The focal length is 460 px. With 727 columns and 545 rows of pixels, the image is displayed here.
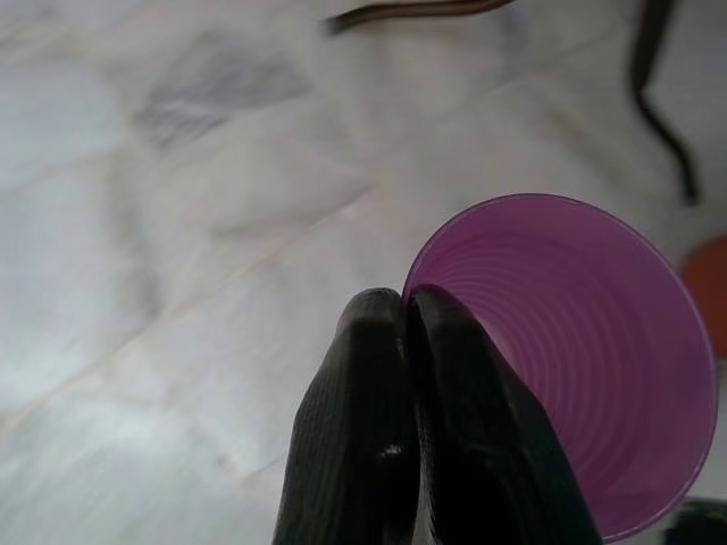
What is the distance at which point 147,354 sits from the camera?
0.645 metres

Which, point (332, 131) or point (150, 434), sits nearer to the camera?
point (150, 434)

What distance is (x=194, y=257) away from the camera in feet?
2.250

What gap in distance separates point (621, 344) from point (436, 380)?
84 millimetres

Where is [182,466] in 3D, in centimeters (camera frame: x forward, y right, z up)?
(62.3, -25.1, -26.5)

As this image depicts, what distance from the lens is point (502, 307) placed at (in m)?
0.143

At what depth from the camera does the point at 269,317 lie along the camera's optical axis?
671 mm

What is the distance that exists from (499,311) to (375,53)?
0.734m

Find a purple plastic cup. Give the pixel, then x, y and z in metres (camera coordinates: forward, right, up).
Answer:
(579, 353), at (0.130, 0.061, -0.023)

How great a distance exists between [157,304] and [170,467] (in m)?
0.225

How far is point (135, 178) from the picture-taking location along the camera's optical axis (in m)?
0.727

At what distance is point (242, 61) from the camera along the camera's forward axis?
756 mm

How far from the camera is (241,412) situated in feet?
2.107

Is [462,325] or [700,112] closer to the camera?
[462,325]

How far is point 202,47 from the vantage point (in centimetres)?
75.6

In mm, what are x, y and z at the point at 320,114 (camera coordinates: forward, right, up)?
(755, -75, 259)

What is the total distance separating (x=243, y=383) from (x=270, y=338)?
72 mm
